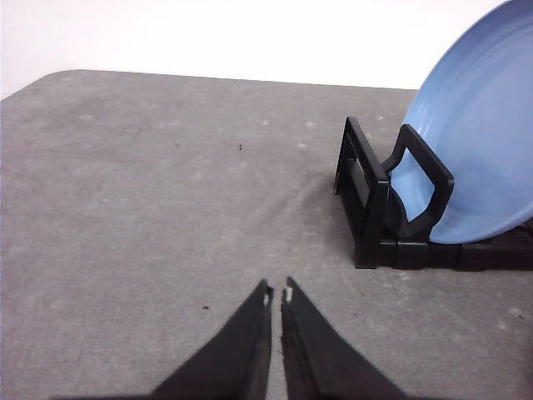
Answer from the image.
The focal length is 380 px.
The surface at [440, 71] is 11.5cm above the table.
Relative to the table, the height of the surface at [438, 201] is 5.9cm.
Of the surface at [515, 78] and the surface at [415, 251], the surface at [415, 251] is lower.
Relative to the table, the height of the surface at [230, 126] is 0.0cm.
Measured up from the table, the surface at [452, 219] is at 2.9cm.
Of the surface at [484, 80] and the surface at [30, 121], the surface at [484, 80] is higher.
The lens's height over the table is 20.7cm.
